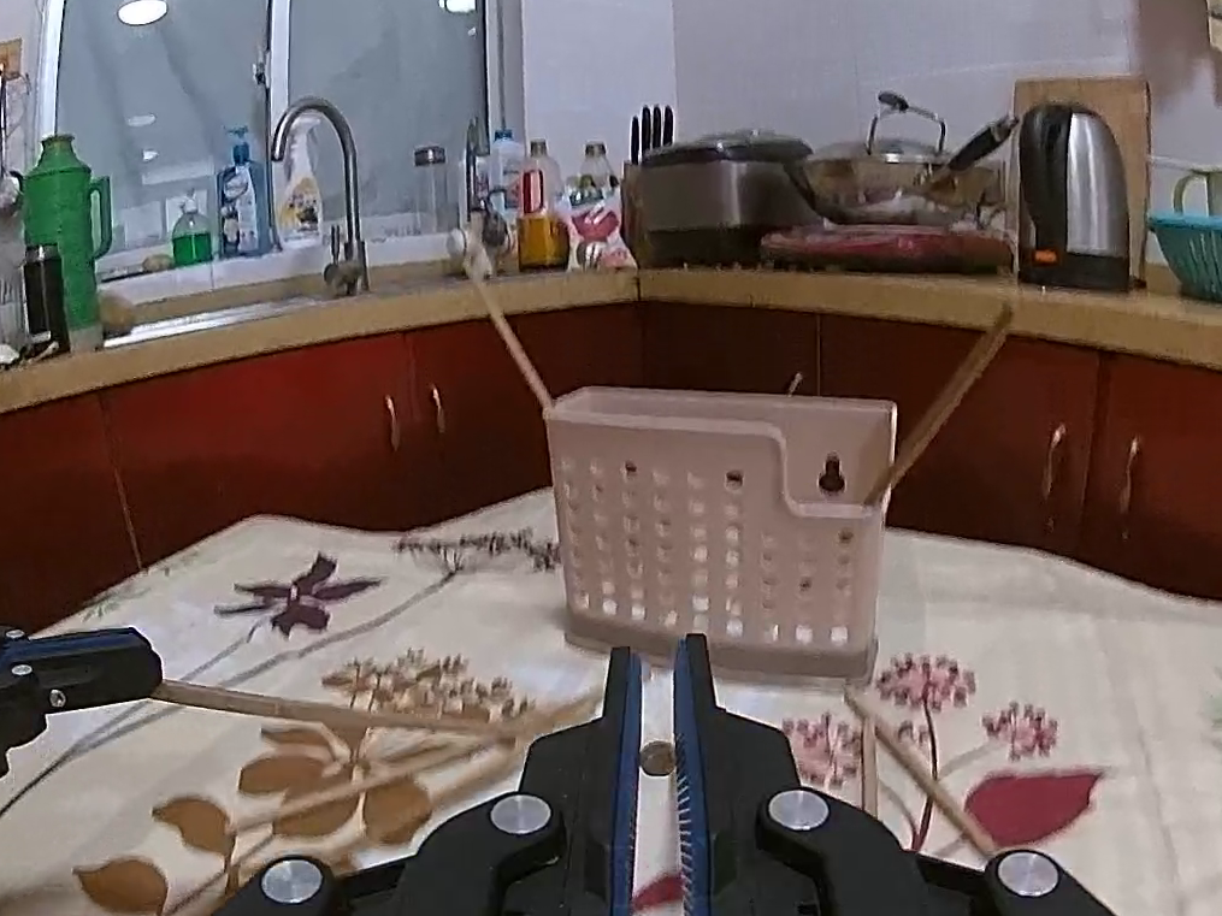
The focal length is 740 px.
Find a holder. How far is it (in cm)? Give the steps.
Pixel: (721, 516)
Edge pixels: (556, 521), (882, 550)
Size in pixels = √((882 - 556)² + (550 - 521)²) = 327 px
Real size ≈ 18.0 cm
Depth = focal length · real size / size in pixels = 740 · 18.0 / 327 = 40.7 cm
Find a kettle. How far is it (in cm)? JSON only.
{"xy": [1076, 198], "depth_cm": 69.4}
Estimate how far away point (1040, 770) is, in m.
0.30
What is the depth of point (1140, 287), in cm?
90.8
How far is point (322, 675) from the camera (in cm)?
41.0
